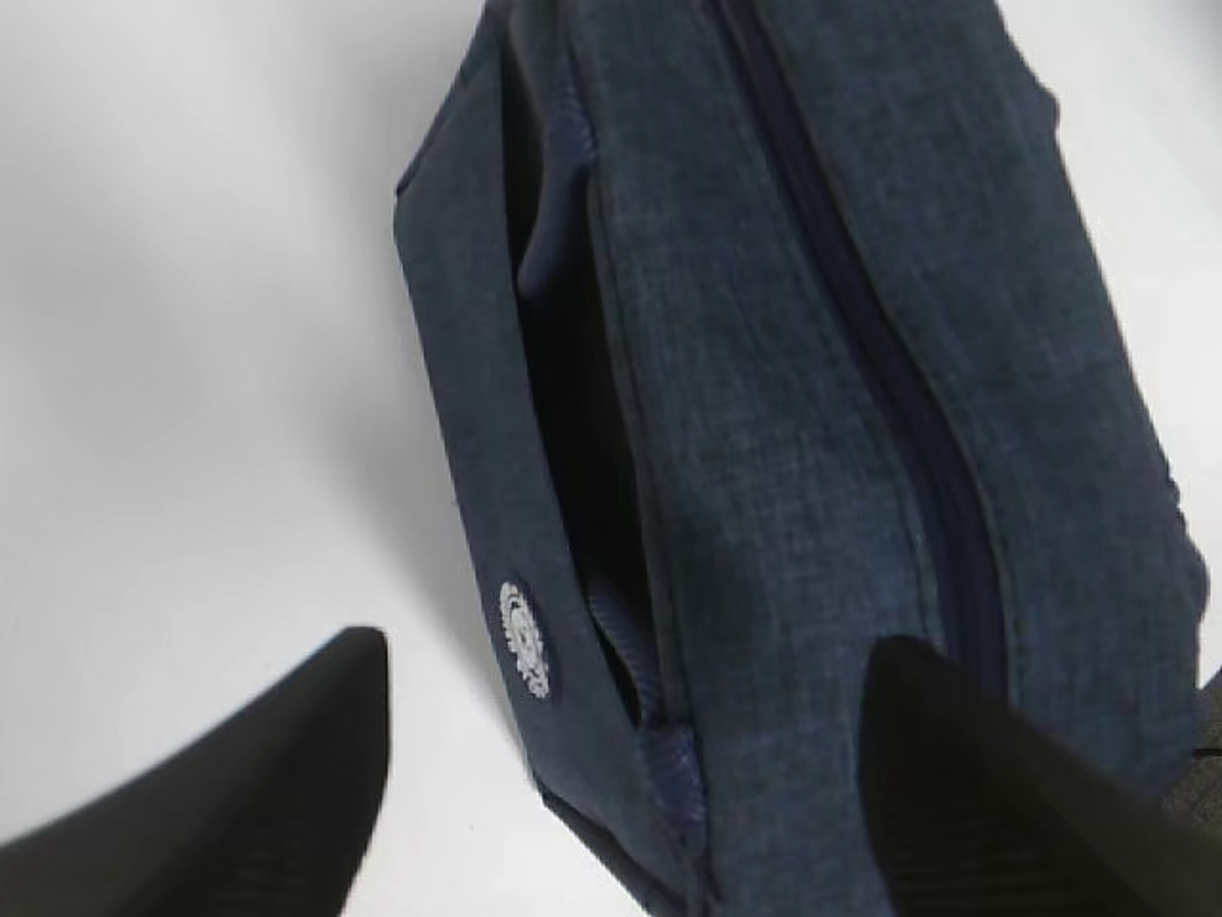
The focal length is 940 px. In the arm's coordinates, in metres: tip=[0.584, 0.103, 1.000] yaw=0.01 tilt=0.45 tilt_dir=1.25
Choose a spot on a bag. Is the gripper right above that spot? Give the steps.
Bag: at (802, 362)
Spot straight below the gripper: (585, 640)
Gap right in the image ≈ 0.027 m
Gap up in the image ≈ 0.046 m
Image right, in the arm's axes = (cos(yaw), sin(yaw)) = (cos(0.01), sin(0.01)) = (1.000, 0.010)
Image up, in the arm's axes = (-sin(yaw), cos(yaw)) = (-0.010, 1.000)
Move = gap right × image right + gap up × image up = 0.027 × (1.000, 0.010) + 0.046 × (-0.010, 1.000) = (0.027, 0.046) m
New position = tip + move = (0.584, 0.103) + (0.027, 0.046) = (0.611, 0.149) m
Distance to move = √(0.027² + 0.046²) = 0.053 m
Lined up (within 0.02 m)? 0.053 ≥ 0.02, so no
